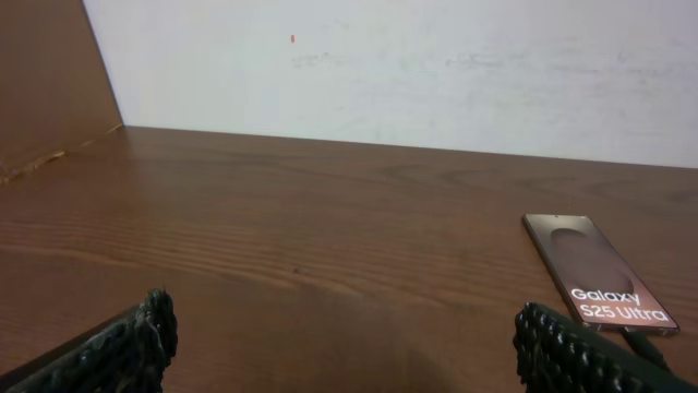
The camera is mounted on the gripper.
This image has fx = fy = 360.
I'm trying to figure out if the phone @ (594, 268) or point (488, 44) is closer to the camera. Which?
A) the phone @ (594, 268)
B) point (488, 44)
A
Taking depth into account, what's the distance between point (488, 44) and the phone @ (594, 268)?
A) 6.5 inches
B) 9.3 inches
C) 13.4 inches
C
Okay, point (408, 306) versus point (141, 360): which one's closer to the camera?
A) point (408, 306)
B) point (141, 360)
B
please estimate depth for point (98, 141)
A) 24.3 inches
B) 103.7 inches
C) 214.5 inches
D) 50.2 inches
A
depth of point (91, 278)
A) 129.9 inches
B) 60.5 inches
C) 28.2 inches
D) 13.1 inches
D
